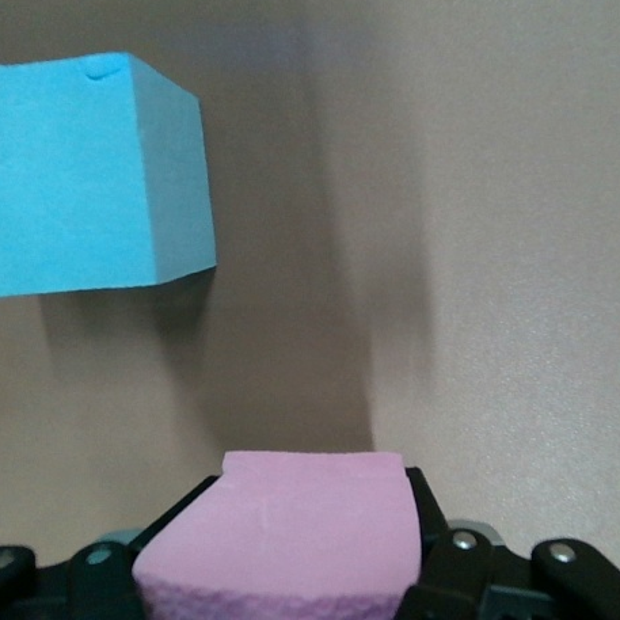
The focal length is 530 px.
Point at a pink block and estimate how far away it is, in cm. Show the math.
Pixel: (300, 535)
Edge pixels: (156, 535), (419, 535)
Size in the image = 419 - 156 = 263 px
True size ~ 5.8 cm
Distance = focal length * true size / size in the image = 530 * 5.8 / 263 = 11.7 cm
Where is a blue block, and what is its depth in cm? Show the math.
Pixel: (68, 178)
Edge pixels: (53, 61), (74, 289)
Size in the image = sqrt((74 - 53)**2 + (289 - 61)**2) = 229 px
True size ~ 5.9 cm
Distance = focal length * true size / size in the image = 530 * 5.9 / 229 = 13.7 cm
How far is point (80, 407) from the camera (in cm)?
21.3
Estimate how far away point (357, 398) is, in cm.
20.2
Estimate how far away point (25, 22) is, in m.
0.190
